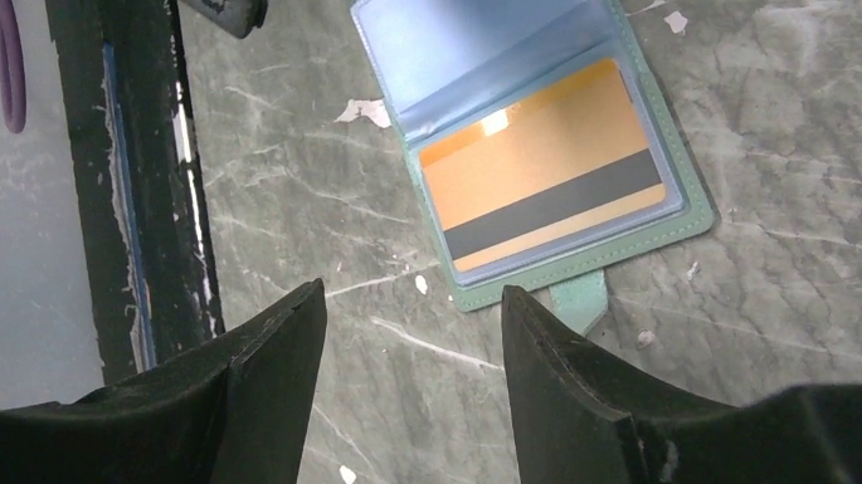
Q: Compute the depth of the tan credit card located at <541, 172> in camera coordinates.
A: Approximately 20.4cm.
Q: How wide is the tan credit card located at <541, 172>, so I know how far to open the claw?
A: It's about 5.4cm across.
Q: Work out how long the tan credit card located at <541, 172> is.
A: It's about 8.6cm long.
